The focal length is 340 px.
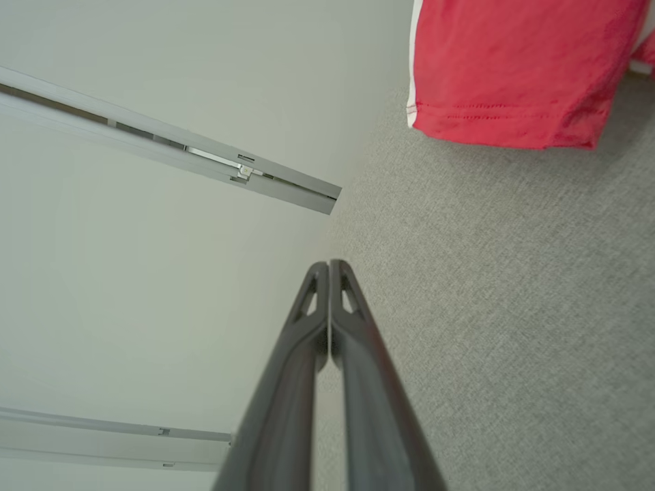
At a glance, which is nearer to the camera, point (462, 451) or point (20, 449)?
point (462, 451)

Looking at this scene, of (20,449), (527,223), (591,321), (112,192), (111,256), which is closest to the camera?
(591,321)

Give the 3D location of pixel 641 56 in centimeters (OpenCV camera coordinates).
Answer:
(11.2, -6.7, 11.6)

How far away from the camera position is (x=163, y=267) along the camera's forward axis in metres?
0.821

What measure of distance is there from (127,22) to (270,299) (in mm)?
678

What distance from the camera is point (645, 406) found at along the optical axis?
0.114 metres

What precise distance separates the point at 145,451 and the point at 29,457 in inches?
15.59

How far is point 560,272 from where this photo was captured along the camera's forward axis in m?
0.150

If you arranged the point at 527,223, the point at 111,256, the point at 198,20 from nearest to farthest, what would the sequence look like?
the point at 527,223 < the point at 198,20 < the point at 111,256

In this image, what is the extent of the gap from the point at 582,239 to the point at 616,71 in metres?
0.066

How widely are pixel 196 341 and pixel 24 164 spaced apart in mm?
599

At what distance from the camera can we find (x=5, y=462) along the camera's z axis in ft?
3.494

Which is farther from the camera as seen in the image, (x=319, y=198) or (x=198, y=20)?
(x=319, y=198)

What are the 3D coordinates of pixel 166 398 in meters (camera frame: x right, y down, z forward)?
(-0.528, 0.504, 1.083)

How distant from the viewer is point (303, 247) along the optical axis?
2.775ft

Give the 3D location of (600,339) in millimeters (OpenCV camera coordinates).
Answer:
(106, 37, 131)

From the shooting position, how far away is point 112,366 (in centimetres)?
96.7

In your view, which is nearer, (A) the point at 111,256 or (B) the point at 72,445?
(A) the point at 111,256

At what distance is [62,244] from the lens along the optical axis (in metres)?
0.746

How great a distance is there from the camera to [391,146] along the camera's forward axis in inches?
12.90

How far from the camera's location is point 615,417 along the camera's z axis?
121 millimetres

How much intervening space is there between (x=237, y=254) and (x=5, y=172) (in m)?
0.504

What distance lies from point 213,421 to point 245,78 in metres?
1.123
